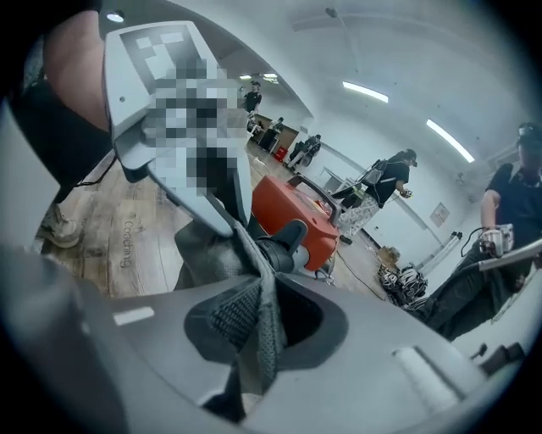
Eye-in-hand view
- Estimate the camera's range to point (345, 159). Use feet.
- 12.2 feet
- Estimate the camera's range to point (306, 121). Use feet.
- 14.1 feet
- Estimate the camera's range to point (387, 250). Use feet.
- 8.7 feet
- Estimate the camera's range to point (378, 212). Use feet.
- 10.3 feet
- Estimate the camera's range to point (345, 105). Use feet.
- 11.1 feet
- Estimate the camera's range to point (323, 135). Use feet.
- 13.4 feet
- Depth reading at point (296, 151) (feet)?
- 14.2 feet
